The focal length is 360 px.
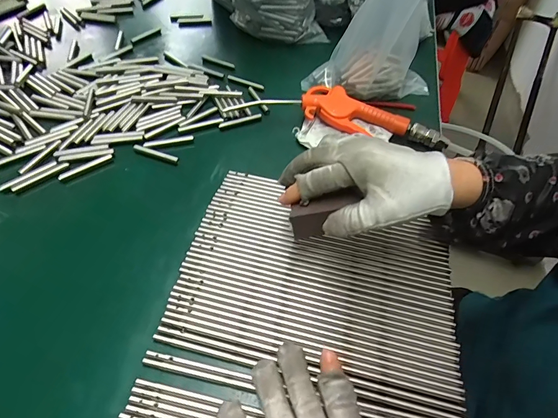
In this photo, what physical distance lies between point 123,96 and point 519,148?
1827 millimetres

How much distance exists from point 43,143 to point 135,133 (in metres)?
0.102

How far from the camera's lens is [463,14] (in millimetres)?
1494

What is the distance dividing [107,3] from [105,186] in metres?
0.445

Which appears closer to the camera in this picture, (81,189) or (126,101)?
(81,189)

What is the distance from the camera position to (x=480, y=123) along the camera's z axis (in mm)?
2068

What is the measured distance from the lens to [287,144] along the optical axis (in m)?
0.448

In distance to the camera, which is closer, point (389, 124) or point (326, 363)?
point (326, 363)

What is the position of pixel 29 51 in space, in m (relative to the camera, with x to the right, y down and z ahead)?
(-0.375, -0.238, 0.557)

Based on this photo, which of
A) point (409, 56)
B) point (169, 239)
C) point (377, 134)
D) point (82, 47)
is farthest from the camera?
point (82, 47)

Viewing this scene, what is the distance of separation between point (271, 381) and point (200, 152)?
0.904 ft

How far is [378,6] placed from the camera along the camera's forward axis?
0.549 metres

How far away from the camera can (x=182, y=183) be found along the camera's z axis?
41.4 centimetres

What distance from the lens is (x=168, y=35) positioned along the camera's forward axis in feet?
2.046

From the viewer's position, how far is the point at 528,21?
166.5 centimetres

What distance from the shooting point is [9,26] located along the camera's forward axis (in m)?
0.591

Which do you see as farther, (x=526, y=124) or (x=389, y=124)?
(x=526, y=124)

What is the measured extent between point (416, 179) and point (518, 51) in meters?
1.978

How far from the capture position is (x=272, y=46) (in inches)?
23.95

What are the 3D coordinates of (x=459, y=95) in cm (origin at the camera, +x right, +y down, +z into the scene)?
(99.4, -62.2, 190.5)

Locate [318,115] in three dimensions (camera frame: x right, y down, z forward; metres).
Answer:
(0.052, -0.123, 0.463)

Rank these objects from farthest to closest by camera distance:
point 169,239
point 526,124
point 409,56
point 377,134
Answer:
point 526,124
point 409,56
point 377,134
point 169,239

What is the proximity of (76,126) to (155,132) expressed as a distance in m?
0.095
